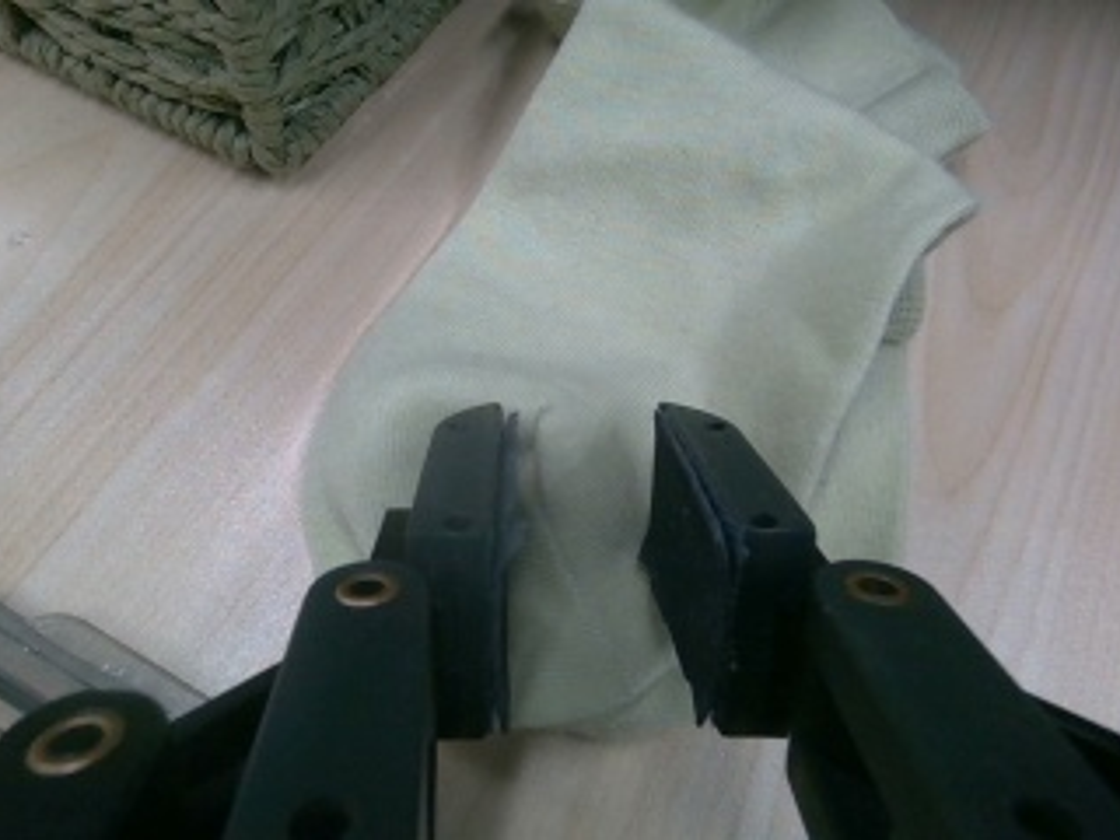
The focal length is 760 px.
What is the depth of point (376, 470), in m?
0.098
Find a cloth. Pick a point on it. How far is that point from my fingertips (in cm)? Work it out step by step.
Where the fingertips would meet: at (577, 463), depth ≈ 11.2 cm
Cloth: at (712, 215), depth ≈ 13.2 cm
Ahead = object depth - fingertip depth = 13.2 - 11.2 = 2.0 cm
Right of the fingertips ≈ 2.5 cm
Down from the fingertips ≈ -4.2 cm
Straight-line distance = sqrt(ahead^2 + right^2 + down^2) = sqrt(2.0^2 + 2.5^2 + (-4.2)^2) = 5.3 cm
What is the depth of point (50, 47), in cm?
13.9
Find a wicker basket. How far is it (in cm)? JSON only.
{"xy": [246, 75], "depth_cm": 12.0}
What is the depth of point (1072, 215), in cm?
16.3
